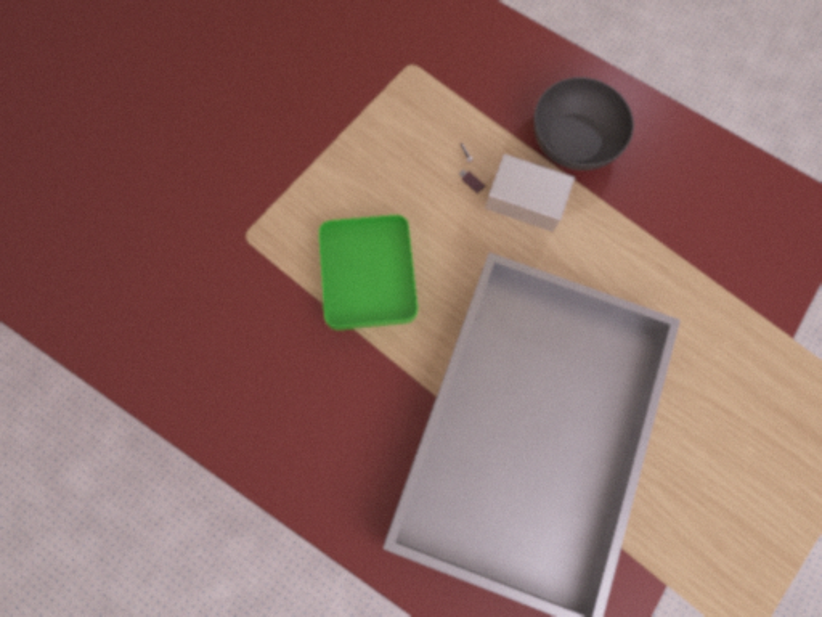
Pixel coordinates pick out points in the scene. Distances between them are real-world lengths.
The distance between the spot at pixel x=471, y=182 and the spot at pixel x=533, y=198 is 8.0 cm.
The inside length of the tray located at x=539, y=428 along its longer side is 30.1 cm.
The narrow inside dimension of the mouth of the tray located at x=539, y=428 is 19.5 cm.
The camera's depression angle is 74 deg.
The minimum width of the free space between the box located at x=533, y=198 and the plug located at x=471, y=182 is 0.8 cm.
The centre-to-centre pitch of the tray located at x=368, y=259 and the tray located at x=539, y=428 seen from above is 24.8 cm.
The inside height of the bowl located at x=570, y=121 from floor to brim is 3.6 cm.
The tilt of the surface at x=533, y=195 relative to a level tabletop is 0 deg.
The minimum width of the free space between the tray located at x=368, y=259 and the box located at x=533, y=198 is 9.2 cm.
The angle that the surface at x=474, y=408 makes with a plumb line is 90 deg.
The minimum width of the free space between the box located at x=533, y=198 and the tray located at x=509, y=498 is 6.6 cm.
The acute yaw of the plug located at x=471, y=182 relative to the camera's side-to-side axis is 44 deg.
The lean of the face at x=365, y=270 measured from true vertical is 90 deg.
